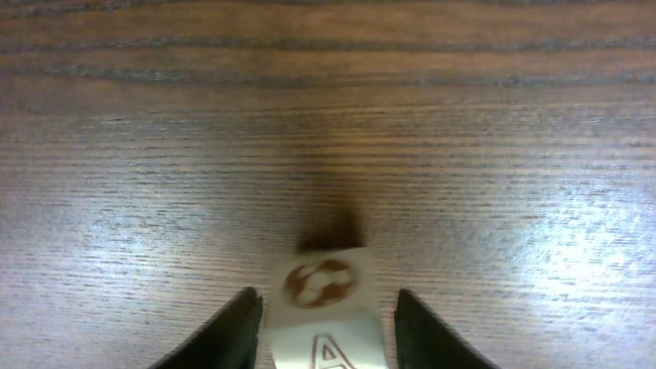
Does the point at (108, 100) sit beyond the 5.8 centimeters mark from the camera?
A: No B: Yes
B
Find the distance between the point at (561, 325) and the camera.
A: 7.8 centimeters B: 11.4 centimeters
B
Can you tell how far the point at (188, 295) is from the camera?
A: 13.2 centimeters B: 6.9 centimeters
A
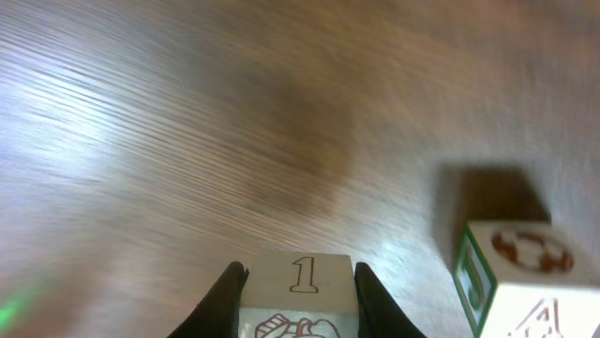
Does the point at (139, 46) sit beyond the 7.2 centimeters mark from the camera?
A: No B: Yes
B
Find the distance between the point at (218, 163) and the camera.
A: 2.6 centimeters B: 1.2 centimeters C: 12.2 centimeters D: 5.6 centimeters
C
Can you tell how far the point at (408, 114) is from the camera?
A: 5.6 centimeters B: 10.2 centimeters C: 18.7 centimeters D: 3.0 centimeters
B
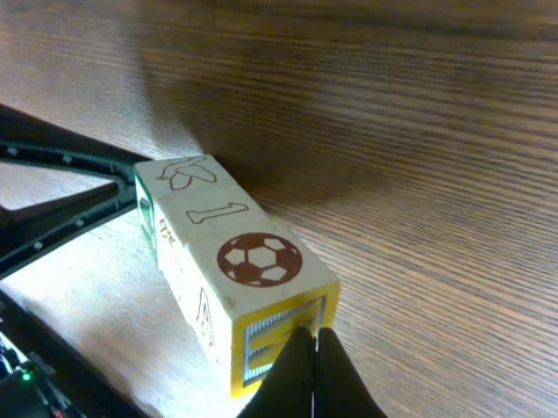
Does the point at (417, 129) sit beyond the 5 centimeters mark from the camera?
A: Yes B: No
A
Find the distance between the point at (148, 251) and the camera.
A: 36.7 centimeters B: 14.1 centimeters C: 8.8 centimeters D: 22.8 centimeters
D
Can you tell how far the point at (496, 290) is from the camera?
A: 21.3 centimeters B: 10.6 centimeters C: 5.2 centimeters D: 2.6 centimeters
B
